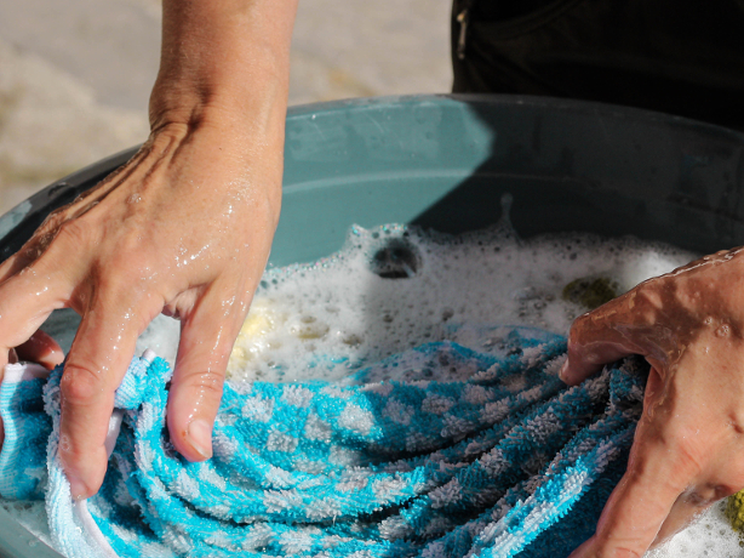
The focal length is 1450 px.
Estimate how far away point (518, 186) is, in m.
0.868
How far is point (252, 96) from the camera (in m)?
0.746
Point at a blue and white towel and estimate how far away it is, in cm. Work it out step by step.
Pixel: (341, 483)
Edges: (1, 493), (627, 454)
Size in pixels = √((627 - 1)² + (493 - 454)²) = 627 px
Physical size ≈ 30.2 cm
Distance = focal length · physical size / size in pixels = 1450 · 30.2 / 627 = 69.8 cm
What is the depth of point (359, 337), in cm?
85.5
